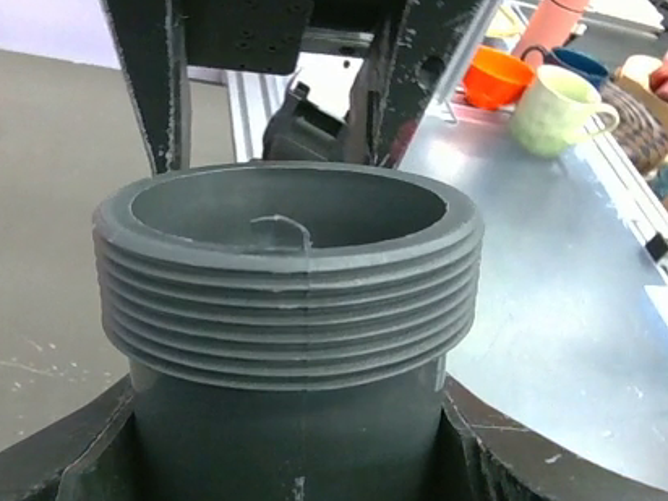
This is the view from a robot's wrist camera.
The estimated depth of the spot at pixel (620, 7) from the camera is 51.1 inches.
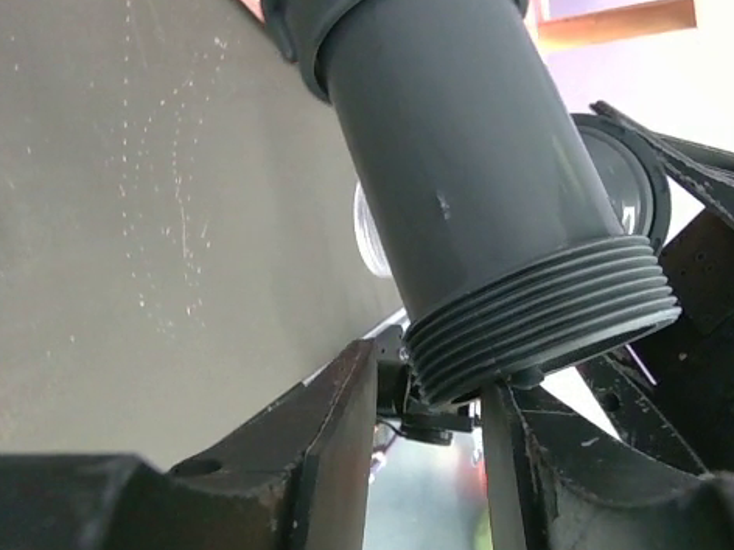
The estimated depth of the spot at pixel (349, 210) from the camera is 26.0 inches.
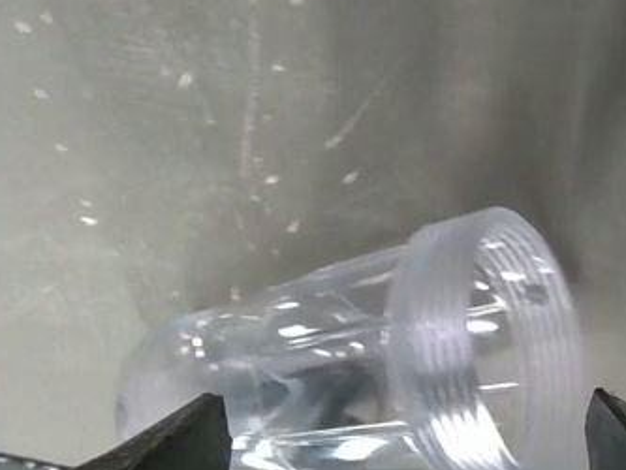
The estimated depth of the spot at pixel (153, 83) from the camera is 6.6 inches.
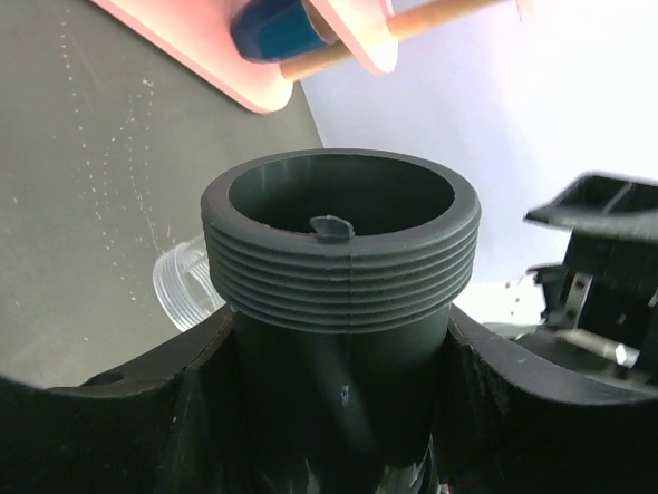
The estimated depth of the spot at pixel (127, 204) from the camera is 16.2 inches.
